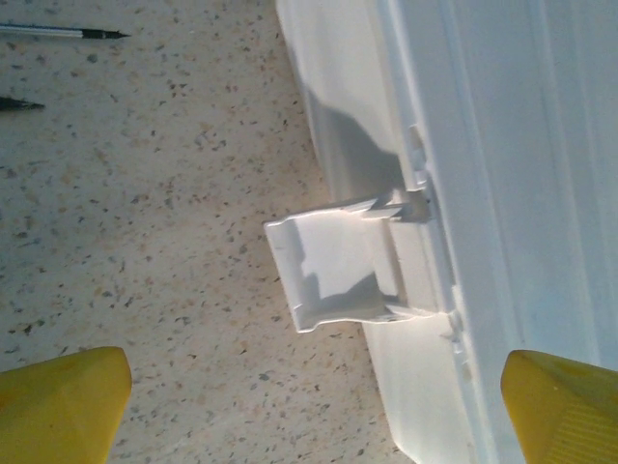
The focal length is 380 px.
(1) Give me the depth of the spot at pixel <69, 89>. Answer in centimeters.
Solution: ~12.9 cm
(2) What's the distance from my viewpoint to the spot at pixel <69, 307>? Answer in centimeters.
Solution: ~13.1 cm
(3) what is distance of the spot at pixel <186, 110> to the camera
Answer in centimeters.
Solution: ~14.9 cm
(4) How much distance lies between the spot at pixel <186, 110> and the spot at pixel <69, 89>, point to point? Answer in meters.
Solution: ~0.040 m
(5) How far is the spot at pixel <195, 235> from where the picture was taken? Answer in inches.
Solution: ~6.0 in
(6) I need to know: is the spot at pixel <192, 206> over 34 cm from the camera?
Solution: no
